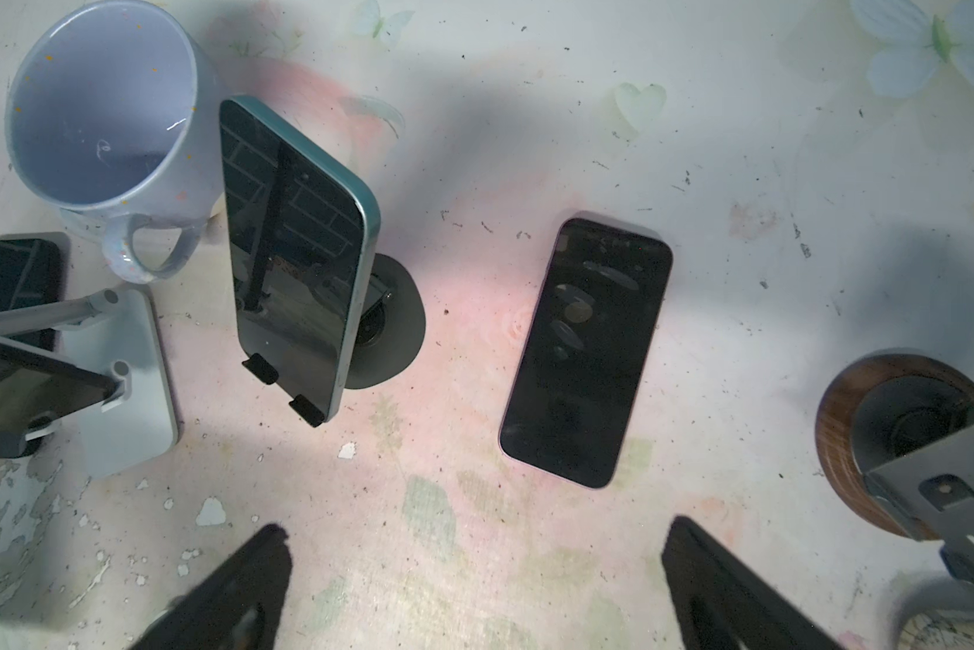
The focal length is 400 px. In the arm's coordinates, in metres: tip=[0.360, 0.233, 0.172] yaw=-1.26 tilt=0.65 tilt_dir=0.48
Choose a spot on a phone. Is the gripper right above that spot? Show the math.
Phone: at (580, 373)
Where the gripper would land: (496, 444)
Error right in the image ≈ 0.052 m
Error up in the image ≈ 0.040 m
Image right, in the arm's axes = (cos(yaw), sin(yaw)) = (cos(-1.26), sin(-1.26)) = (0.306, -0.952)
Image up, in the arm's axes = (-sin(yaw), cos(yaw)) = (0.952, 0.306)
Move = error right × image right + error up × image up = 0.052 × (0.306, -0.952) + 0.040 × (0.952, 0.306) = (0.054, -0.037) m
Goal = tip + move = (0.360, 0.233) + (0.054, -0.037) = (0.414, 0.196) m
Length of the move = √(0.054² + (-0.037)²) = 0.065 m
Lined up (within 0.02 m)? 0.065 ≥ 0.02, so no
